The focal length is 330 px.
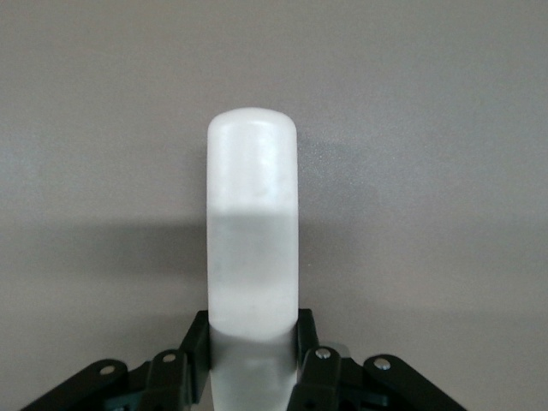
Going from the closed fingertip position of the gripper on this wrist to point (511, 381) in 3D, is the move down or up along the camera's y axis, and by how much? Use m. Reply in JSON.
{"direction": "down", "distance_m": 0.039}

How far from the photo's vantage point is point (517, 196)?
7.21 inches

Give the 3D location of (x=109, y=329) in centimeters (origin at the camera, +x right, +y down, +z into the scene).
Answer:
(-9.6, 7.1, 19.0)

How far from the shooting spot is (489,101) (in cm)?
18.2

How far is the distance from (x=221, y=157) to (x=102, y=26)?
121mm

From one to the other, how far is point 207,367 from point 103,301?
0.282 ft

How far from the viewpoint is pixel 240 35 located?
18.3 cm

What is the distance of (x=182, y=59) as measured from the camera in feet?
0.605

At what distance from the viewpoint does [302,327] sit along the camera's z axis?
14.0 cm

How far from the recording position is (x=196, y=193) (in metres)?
0.187

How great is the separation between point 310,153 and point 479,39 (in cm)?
11.2

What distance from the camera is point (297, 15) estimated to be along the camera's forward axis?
182 mm

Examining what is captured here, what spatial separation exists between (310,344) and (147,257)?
109 mm

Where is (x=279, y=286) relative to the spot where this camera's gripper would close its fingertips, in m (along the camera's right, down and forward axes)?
(0.012, -0.027, -0.027)

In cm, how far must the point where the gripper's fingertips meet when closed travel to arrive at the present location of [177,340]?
5.5

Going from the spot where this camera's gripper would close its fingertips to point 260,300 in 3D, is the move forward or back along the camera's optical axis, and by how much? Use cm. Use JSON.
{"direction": "back", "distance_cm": 2.9}

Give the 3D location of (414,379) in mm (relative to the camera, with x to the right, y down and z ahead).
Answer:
(42, 53, 100)

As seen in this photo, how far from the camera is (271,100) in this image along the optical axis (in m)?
0.184

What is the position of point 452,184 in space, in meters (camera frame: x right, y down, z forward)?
(0.098, -0.012, 0.184)

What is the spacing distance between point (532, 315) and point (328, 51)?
18.7 centimetres

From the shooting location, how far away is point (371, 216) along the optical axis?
18.5 cm

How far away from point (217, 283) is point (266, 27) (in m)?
0.140
